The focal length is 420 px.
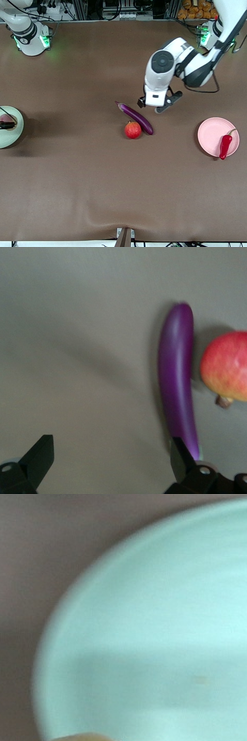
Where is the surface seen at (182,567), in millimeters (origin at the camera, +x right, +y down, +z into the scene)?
(28, -23, 200)

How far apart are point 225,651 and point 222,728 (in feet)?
0.164

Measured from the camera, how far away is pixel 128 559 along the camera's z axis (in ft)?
0.640

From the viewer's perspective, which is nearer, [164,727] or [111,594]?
[111,594]

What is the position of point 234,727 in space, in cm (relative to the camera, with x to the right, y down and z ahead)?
(6.4, 6.4, 23.3)

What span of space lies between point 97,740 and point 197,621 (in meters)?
0.089

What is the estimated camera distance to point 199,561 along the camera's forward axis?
0.649 ft

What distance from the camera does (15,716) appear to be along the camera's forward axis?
0.838ft

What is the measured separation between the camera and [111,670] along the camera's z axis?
227 mm

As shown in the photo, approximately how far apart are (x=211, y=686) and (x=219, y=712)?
19 millimetres

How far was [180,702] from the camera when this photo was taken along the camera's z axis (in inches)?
9.09

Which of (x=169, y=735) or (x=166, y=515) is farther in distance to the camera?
(x=169, y=735)

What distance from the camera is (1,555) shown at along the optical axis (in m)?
0.215

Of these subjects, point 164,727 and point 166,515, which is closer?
point 166,515

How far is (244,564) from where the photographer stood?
19.7 cm

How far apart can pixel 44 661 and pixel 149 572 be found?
0.071 metres

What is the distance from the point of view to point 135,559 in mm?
196

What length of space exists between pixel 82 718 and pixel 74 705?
10 millimetres

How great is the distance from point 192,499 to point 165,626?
0.061m

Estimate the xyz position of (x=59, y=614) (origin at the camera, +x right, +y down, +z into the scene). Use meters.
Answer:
(-0.033, -0.001, 0.215)

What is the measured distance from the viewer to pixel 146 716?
0.237m
